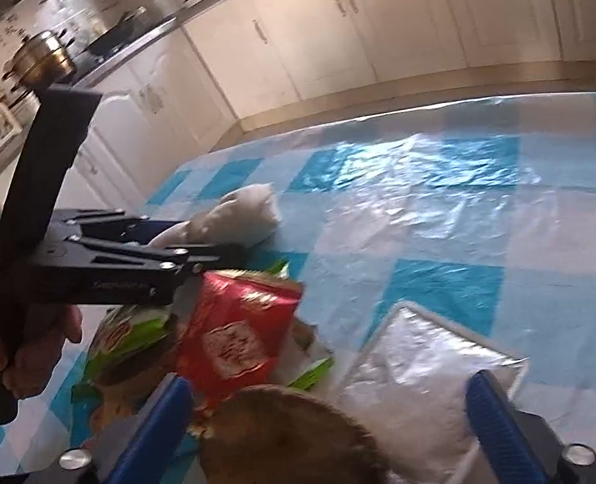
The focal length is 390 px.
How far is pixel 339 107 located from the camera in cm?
179.3

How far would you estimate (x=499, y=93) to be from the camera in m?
1.300

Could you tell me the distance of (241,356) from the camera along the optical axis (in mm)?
158

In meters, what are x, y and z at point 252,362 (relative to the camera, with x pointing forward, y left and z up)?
(0.157, 0.020, -0.050)

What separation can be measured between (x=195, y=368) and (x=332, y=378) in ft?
0.196

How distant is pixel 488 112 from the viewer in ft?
0.795

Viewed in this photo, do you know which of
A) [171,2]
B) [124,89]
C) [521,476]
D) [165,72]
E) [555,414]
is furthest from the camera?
[171,2]

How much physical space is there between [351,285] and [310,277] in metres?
0.028

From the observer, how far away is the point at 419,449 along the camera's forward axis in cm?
11.4

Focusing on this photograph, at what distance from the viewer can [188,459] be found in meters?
0.160

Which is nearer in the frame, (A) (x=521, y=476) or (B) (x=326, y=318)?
(A) (x=521, y=476)

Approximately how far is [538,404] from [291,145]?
11.49 inches

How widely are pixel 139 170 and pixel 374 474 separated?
1.677 metres

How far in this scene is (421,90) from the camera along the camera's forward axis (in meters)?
1.556

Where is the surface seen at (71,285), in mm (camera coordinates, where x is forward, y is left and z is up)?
(158, 105, -18)

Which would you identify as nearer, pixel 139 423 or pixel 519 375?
pixel 139 423

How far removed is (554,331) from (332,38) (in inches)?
65.84

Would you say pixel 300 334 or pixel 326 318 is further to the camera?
pixel 326 318

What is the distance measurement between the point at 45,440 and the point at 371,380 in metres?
0.247

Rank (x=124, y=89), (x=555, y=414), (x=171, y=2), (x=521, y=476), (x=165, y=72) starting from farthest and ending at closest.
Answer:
(x=171, y=2), (x=165, y=72), (x=124, y=89), (x=555, y=414), (x=521, y=476)

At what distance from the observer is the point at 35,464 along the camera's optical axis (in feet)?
0.663

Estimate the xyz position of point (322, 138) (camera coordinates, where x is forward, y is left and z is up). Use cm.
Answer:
(33.0, -2.0, 9.0)

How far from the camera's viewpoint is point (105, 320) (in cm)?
19.3
